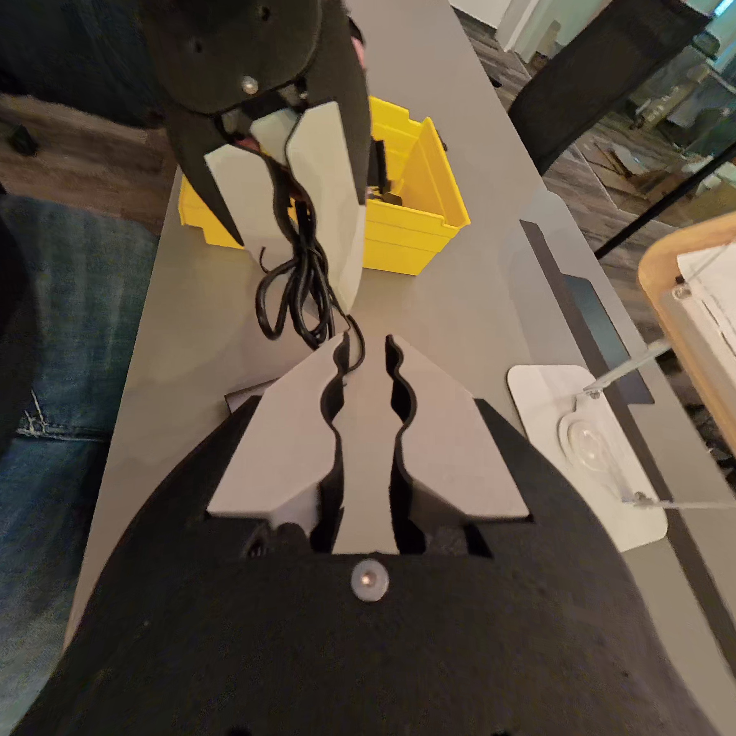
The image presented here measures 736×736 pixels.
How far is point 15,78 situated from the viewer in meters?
0.21

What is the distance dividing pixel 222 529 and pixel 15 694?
30.5 centimetres

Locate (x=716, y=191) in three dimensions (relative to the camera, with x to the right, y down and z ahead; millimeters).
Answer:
(3093, -1566, 2740)

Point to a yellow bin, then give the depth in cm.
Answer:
[410,235], 35.3 cm

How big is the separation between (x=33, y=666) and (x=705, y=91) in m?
6.94

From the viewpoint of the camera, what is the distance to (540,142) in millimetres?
1020

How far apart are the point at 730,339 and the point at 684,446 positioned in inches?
12.47

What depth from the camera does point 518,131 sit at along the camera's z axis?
112.0cm

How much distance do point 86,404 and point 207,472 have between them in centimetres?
28.5

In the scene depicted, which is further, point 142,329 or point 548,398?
point 548,398

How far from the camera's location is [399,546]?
0.877ft

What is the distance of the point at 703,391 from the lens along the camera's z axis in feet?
0.83

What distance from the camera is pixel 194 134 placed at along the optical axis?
139mm

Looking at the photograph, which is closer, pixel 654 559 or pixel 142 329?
pixel 142 329

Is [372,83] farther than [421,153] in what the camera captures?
Yes

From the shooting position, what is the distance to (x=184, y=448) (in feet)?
0.81

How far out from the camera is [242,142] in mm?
152

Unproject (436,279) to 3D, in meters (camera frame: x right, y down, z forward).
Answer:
(0.099, -0.127, 0.445)
